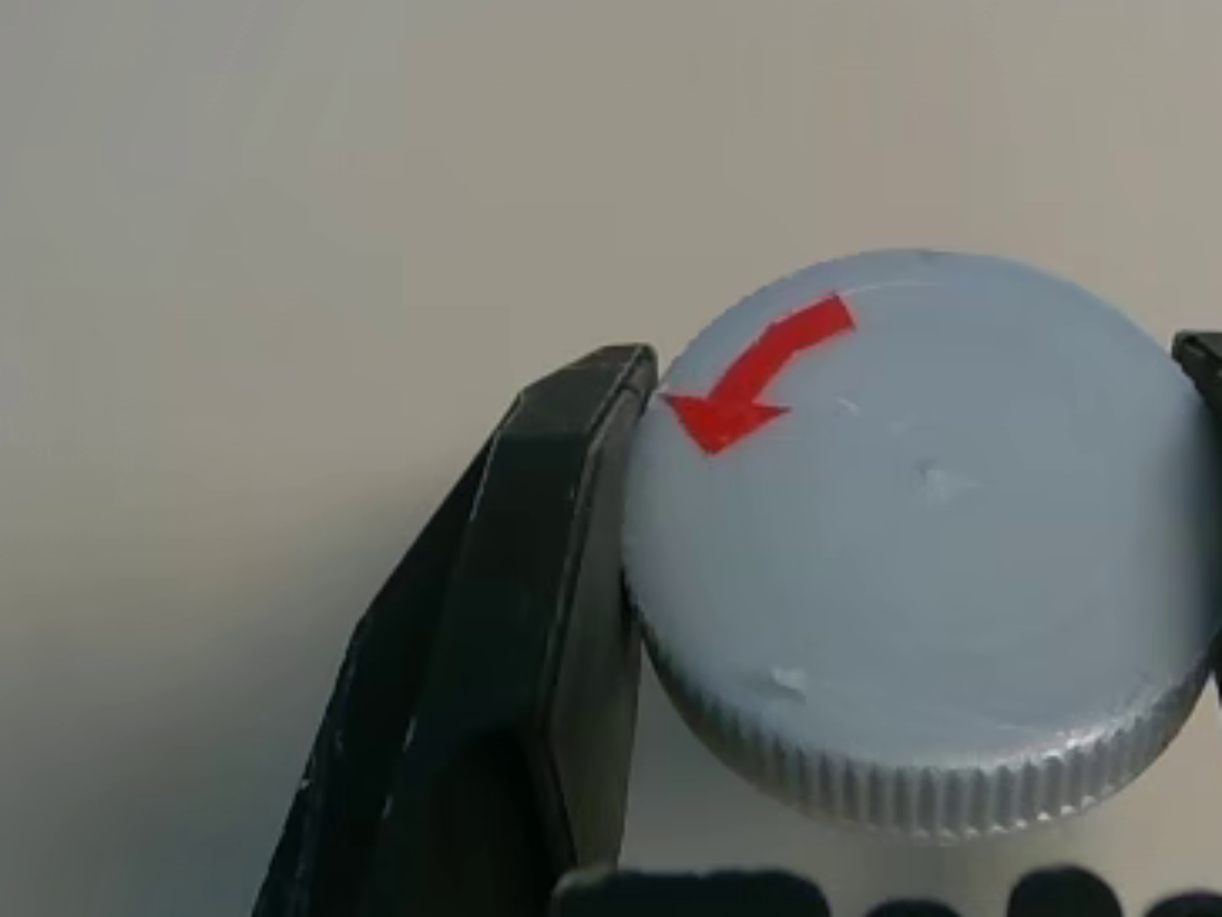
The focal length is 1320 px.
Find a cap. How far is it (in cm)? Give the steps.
Position in the image: (928, 515)
Edge pixels: (929, 253), (929, 834)
Size in pixels = 834 - 253 = 581 px
Actual size ~ 5.0 cm
Distance from the camera = focal length * actual size / size in pixels = 1320 * 5.0 / 581 = 11.4 cm
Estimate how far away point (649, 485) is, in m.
0.109
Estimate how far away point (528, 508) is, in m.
0.096
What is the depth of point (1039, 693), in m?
0.097
